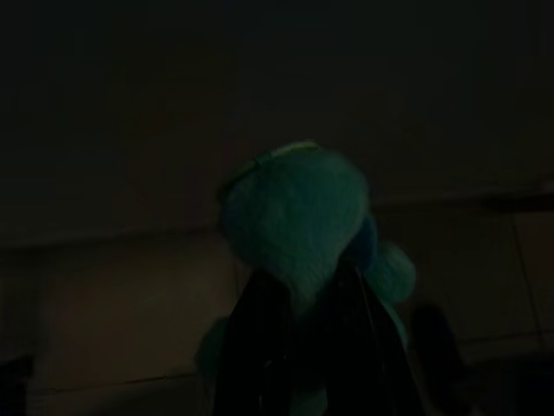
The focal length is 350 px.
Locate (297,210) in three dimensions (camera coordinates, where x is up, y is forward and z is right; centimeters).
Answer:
(0.0, 8.1, 0.5)

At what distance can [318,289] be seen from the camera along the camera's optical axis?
0.08 metres

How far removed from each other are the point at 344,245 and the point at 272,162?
28 mm

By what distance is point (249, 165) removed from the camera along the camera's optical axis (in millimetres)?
91

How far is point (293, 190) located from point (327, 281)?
0.90 inches

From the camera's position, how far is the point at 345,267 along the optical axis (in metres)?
0.08

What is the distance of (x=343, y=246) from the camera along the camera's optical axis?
86 millimetres

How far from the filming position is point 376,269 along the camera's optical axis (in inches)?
3.61

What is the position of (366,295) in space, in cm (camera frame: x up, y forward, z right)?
(-1.9, 7.6, 2.0)

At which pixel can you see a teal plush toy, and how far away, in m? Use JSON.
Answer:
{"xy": [299, 213], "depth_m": 0.081}

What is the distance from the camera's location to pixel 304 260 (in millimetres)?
81

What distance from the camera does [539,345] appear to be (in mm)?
697

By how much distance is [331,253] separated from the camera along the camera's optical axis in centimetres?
8.3

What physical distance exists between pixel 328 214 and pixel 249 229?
1.9 cm

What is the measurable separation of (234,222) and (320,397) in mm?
45
